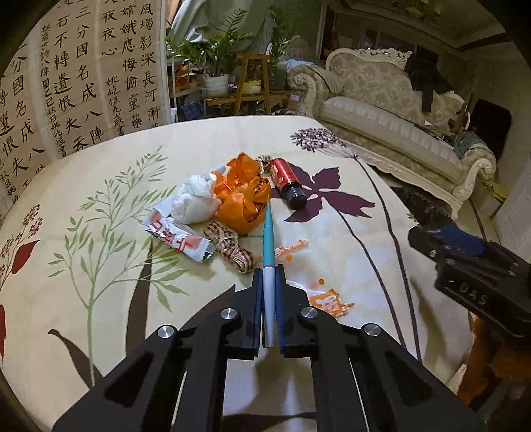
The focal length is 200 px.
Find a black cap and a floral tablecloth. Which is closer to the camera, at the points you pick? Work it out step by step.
Black cap: at (297, 197), depth ~ 19.6 cm
Floral tablecloth: at (100, 266), depth ~ 13.8 cm
Compare the depths: 13.8 < 19.6
Closer: floral tablecloth
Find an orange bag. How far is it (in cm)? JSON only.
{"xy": [244, 199], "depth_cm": 14.9}
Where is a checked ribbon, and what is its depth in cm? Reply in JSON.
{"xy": [232, 249], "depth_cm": 15.3}
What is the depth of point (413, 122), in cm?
139.6
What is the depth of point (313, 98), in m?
1.343
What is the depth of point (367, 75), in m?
1.427
